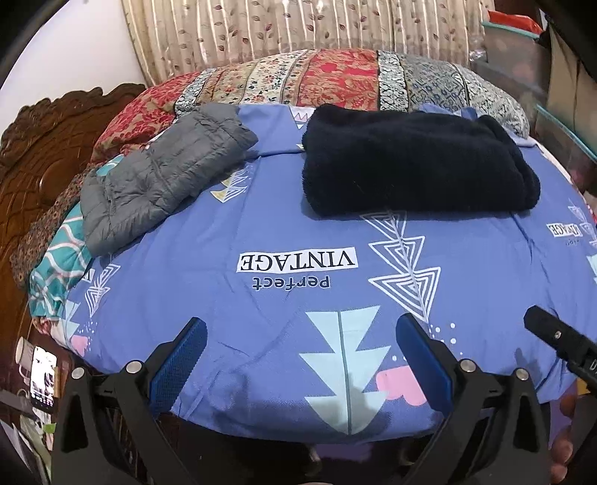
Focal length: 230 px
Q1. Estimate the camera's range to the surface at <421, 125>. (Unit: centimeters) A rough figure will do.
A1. About 33 centimeters

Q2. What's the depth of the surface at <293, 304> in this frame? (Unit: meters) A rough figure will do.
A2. About 0.28 meters

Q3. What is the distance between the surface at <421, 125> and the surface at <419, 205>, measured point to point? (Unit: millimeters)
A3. About 169 millimeters

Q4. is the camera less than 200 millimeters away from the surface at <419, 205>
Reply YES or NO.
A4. NO

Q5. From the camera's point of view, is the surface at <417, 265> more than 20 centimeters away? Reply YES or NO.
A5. YES

